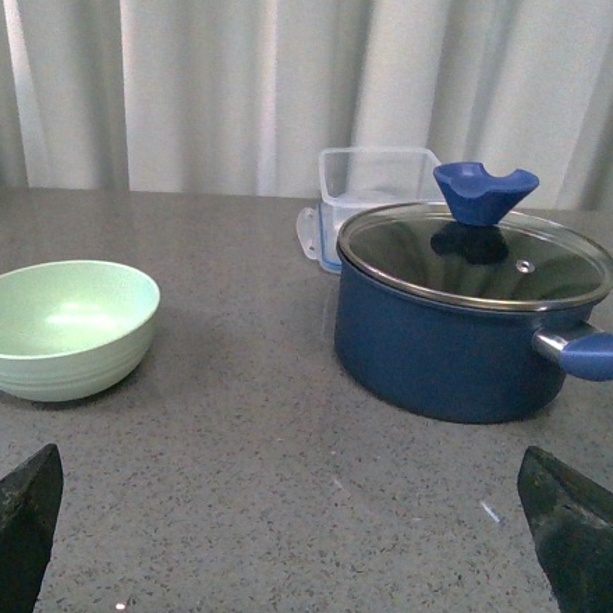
Question: Could you estimate how far the dark navy pot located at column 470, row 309 is from the fingertips of the gripper? In millimeters, please.
Answer: 237 mm.

Question: Side offset from my fingertips to the green bowl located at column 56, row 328? In millimeters, please.
Answer: 145 mm to the left or so.

Question: How much approach distance remains between the fingertips and the green bowl? In millimeters, please.
Answer: 294 mm from the fingertips.

